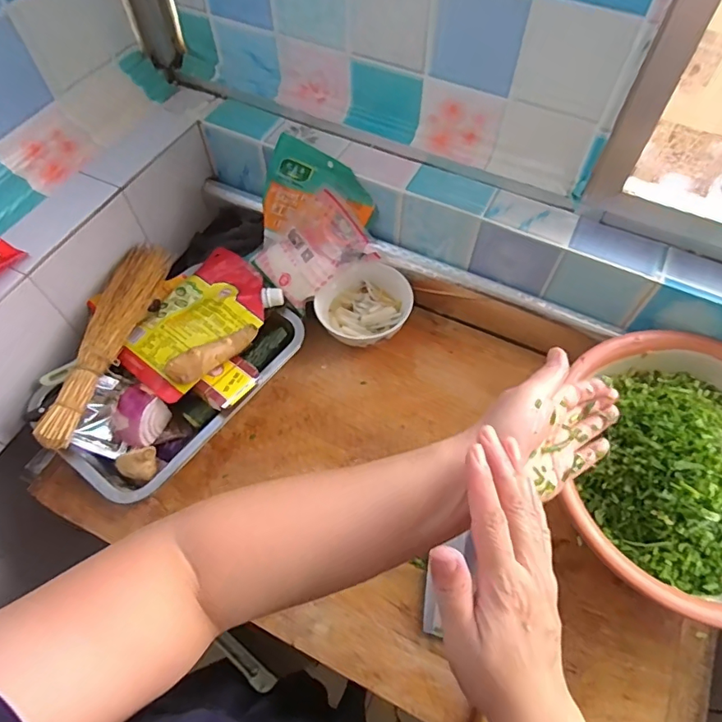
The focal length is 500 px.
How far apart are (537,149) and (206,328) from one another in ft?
1.43

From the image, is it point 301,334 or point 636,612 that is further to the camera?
point 301,334

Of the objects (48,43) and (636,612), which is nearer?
(636,612)

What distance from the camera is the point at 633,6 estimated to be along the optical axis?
43.0 centimetres

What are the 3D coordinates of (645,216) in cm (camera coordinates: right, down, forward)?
(31.7, -16.1, 55.0)

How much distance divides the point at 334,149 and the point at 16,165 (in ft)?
1.21

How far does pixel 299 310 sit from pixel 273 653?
0.74m

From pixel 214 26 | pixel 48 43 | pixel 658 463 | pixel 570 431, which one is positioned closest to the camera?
pixel 570 431

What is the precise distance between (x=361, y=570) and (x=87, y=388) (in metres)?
0.41

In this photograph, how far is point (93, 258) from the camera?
609 millimetres

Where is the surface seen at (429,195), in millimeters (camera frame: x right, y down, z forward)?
(83, -198, 597)

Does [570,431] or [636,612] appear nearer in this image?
[570,431]

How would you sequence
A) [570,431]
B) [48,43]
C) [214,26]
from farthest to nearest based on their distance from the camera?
1. [214,26]
2. [48,43]
3. [570,431]

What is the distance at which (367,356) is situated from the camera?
0.66 meters

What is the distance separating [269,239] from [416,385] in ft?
0.88

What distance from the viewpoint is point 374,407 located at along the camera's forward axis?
627 mm

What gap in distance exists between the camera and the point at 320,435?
0.61m

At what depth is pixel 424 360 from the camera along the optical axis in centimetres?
66.7

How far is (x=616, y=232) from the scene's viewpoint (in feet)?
1.84

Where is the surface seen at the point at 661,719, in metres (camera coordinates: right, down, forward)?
(0.286, 0.342, 0.462)

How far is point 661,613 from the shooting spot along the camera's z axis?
1.653 ft

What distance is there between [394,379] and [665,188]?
1.192ft

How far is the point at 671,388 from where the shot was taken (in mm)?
549
